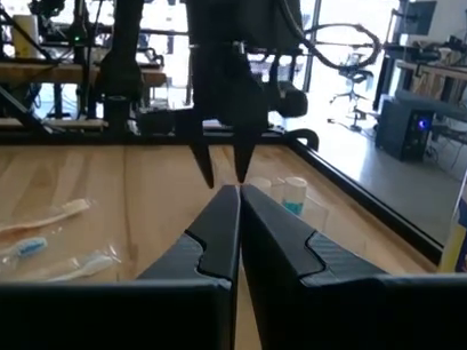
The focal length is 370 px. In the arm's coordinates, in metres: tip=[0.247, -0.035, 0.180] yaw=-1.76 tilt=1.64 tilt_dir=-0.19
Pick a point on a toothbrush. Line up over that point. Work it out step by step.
Toothbrush: at (31, 246)
Spot straight below the gripper: below the picture
Error right in the picture ≈ -0.194 m
Error up in the picture ≈ 0.245 m
Picture right, in the arm's axes = (cos(yaw), sin(yaw)) = (cos(-1.76), sin(-1.76)) = (-0.188, -0.982)
Picture up, in the arm's axes = (-sin(yaw), cos(yaw)) = (0.982, -0.188)
Move = error right × picture right + error up × picture up = -0.194 × (-0.188, -0.982) + 0.245 × (0.982, -0.188) = (0.277, 0.144) m
Goal = tip + move = (0.247, -0.035) + (0.277, 0.144) = (0.524, 0.109) m
Distance to move = √(0.277² + 0.144²) = 0.312 m
Lined up before moving (within 0.02 m)? 0.312 ≥ 0.02, so no
